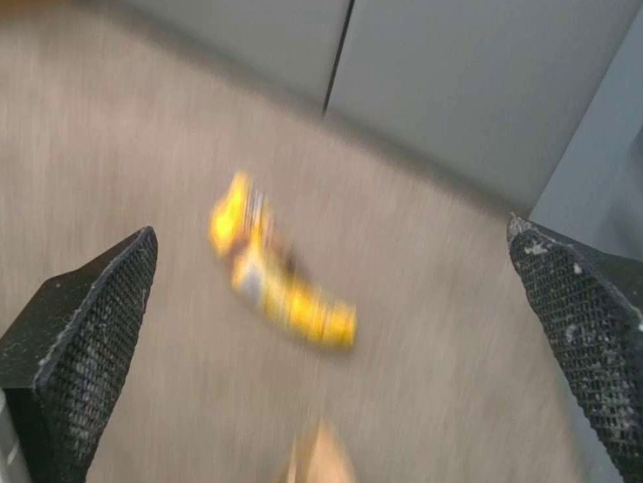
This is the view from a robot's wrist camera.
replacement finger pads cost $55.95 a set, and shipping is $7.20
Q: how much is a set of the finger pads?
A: $55.95 a set
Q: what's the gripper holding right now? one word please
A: nothing
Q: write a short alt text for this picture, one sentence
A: a blurry view of a yellow, wrapper-like item lying on a brownish floor near grey panels.
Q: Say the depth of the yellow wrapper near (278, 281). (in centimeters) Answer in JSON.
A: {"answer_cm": 45.8}
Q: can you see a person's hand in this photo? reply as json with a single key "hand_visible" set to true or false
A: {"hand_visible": false}
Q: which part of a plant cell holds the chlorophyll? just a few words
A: the chloroplasts
